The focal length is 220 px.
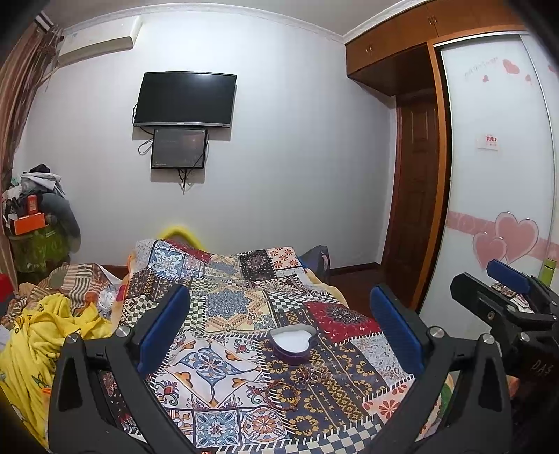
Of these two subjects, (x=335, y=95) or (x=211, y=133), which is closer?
(x=211, y=133)

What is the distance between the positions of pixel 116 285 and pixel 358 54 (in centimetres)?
245.4

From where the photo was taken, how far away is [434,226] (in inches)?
40.47

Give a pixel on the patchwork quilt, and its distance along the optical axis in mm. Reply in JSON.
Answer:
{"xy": [224, 314], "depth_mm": 485}

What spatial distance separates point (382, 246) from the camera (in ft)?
7.351

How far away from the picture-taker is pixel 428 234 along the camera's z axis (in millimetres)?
1629

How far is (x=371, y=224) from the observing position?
2170 millimetres

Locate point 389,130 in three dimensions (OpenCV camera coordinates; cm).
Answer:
(121.3, -105.4, 200.2)

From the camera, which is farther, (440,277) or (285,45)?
(285,45)

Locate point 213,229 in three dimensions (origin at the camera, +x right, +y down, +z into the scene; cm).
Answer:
(-50.4, 3.3, 158.6)

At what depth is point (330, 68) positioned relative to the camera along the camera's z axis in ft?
5.260

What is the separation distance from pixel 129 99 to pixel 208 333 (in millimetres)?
1675

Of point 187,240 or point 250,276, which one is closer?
point 250,276

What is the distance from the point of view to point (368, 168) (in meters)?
1.989

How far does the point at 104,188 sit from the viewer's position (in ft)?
3.895

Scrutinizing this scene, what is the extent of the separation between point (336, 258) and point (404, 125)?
1603mm

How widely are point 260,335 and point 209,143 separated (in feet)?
4.549

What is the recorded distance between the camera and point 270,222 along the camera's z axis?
1741 millimetres
